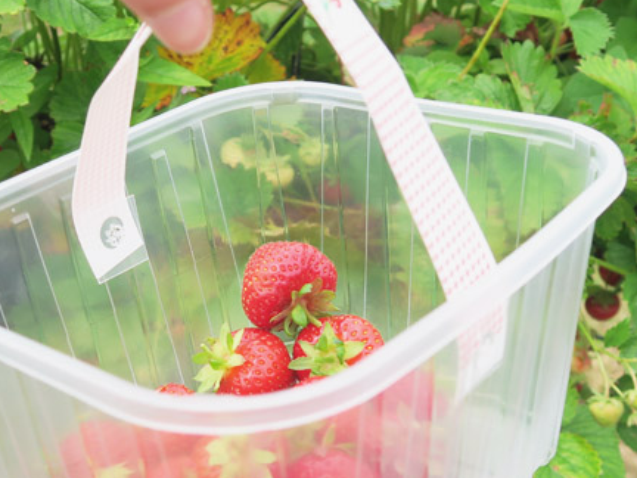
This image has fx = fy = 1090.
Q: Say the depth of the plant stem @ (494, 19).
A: About 49.0 centimeters from the camera.
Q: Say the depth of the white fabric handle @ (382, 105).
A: About 28.5 centimeters from the camera.
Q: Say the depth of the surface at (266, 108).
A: About 44.2 centimeters from the camera.
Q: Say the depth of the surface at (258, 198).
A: About 45.5 centimeters from the camera.
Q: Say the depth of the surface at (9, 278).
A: About 38.3 centimeters from the camera.
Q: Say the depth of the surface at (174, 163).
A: About 42.9 centimeters from the camera.
